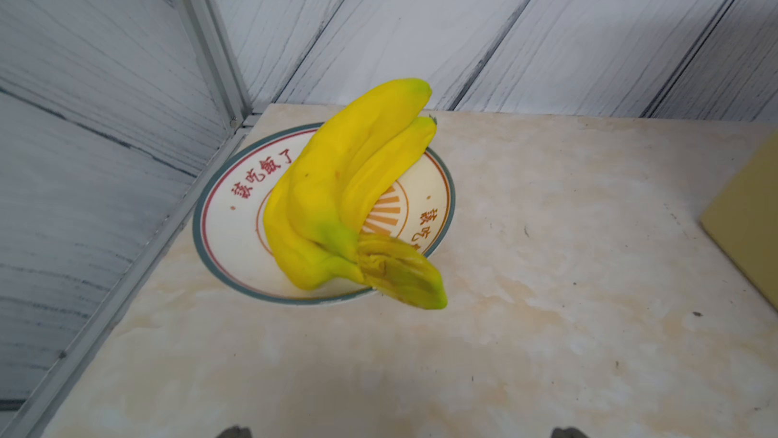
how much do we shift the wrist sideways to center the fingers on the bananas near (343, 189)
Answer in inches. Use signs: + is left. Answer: 1.2
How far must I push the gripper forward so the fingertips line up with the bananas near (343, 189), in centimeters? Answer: 14.6
